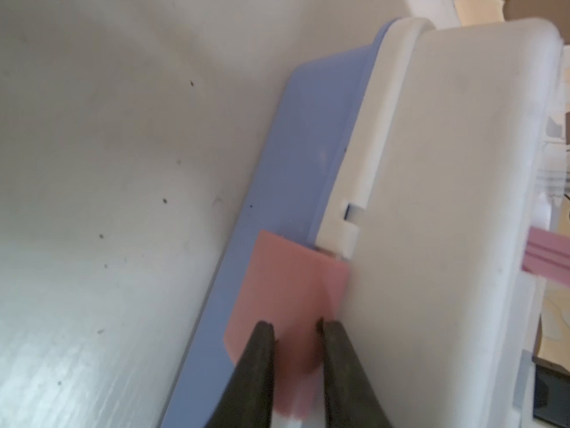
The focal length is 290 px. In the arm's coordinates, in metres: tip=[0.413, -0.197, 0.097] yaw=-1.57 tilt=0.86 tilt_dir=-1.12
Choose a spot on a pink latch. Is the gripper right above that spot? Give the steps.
Pink latch: at (290, 288)
Going straight down, the gripper lands at: (247, 308)
Offset right in the picture ≈ 0.009 m
Offset up in the picture ≈ 0.009 m
Picture right, in the arm's axes = (cos(yaw), sin(yaw)) = (cos(-1.57), sin(-1.57)) = (0.001, -1.000)
Picture up, in the arm's axes = (-sin(yaw), cos(yaw)) = (1.000, 0.001)
Move = offset right · picture right + offset up · picture up = 0.009 · (0.001, -1.000) + 0.009 · (1.000, 0.001) = (0.009, -0.009) m
New position = tip + move = (0.413, -0.197) + (0.009, -0.009) = (0.422, -0.206) m
Length of the move = √(0.009² + (-0.009)²) = 0.013 m
Lined up (within 0.02 m)? 0.013 < 0.02, so yes
